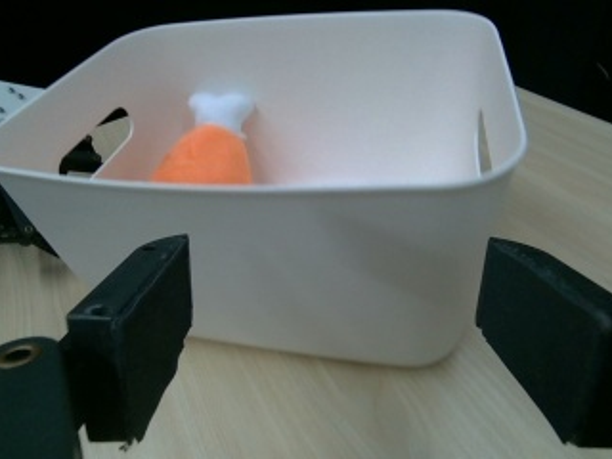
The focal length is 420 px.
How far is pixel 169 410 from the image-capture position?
0.248 m

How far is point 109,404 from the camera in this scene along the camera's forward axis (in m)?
0.067

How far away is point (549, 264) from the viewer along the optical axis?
3.27 inches

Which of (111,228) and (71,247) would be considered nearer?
(111,228)

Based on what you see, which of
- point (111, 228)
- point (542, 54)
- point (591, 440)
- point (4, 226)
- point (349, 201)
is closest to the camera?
point (591, 440)

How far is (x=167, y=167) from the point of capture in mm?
302

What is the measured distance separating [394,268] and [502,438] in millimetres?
120

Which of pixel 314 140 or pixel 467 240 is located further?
pixel 314 140

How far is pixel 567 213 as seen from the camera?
333mm

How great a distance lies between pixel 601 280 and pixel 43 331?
396 mm

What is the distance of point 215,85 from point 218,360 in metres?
0.214

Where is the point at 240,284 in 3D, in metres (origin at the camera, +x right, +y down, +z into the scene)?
(-0.034, 0.028, 0.216)

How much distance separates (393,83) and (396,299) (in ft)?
0.583

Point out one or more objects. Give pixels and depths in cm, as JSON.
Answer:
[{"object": "drumstick", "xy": [209, 159], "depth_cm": 30.0}]

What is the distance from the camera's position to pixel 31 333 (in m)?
0.299

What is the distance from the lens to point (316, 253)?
18.6 cm

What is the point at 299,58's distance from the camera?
31.2cm

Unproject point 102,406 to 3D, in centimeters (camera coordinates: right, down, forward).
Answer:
(-3.3, 2.9, 6.7)
